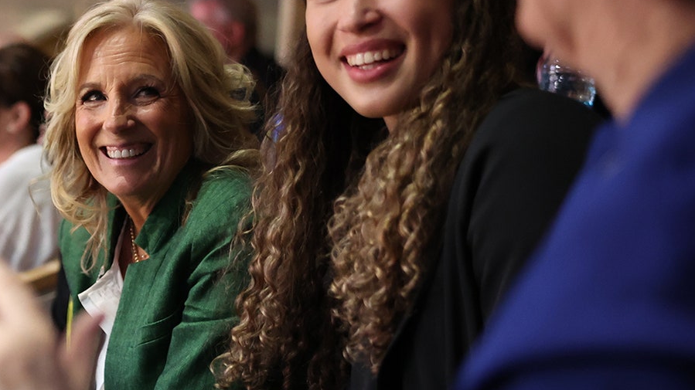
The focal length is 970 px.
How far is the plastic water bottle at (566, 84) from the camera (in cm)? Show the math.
Endpoints: (536, 69), (596, 91)
Actual size ≈ 11.1 cm
Size in pixels = √((596 − 536)² + (91 − 69)²) = 64 px
Distance from the camera = focal length × actual size / size in pixels = 970 × 11.1 / 64 = 168.2 cm
